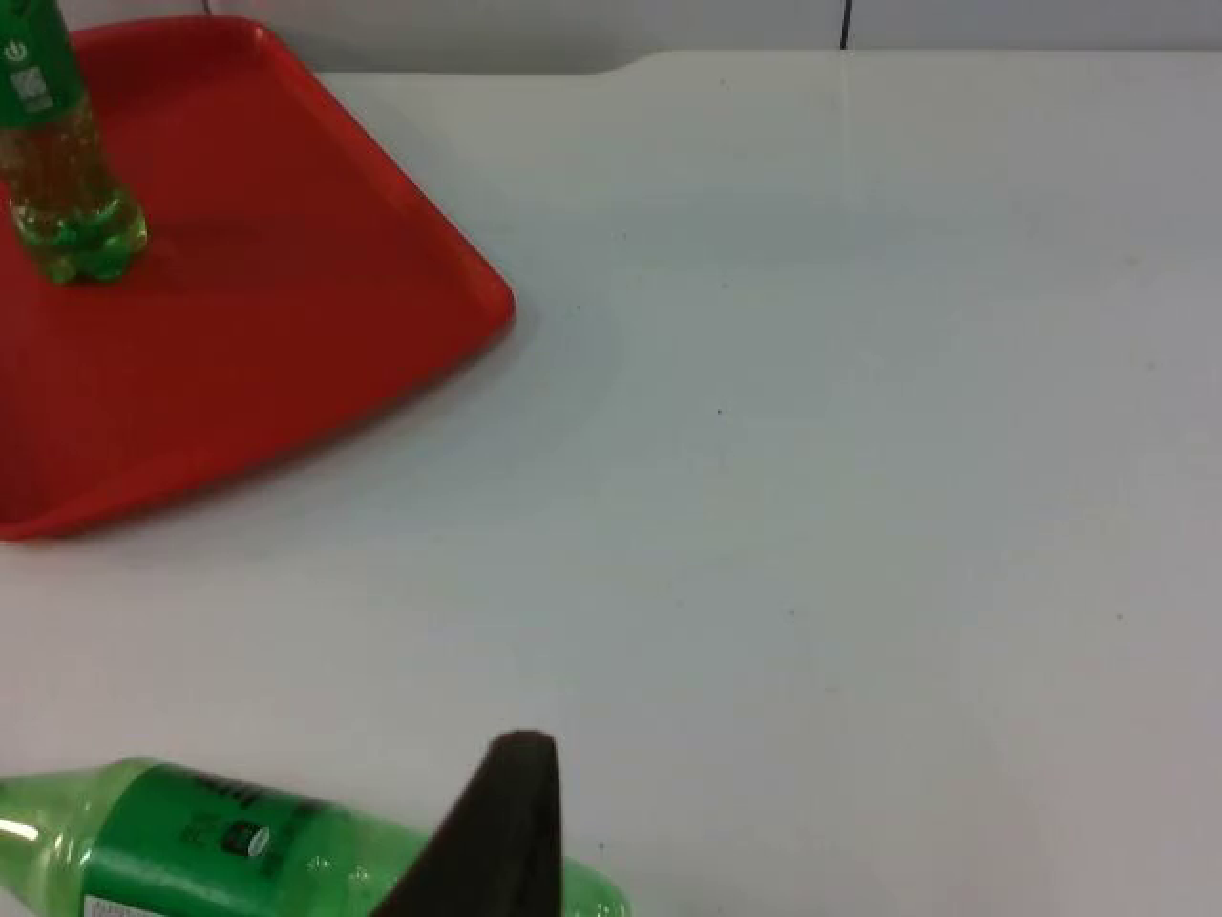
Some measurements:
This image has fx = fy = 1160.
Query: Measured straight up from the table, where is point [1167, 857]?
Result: 0.0 in
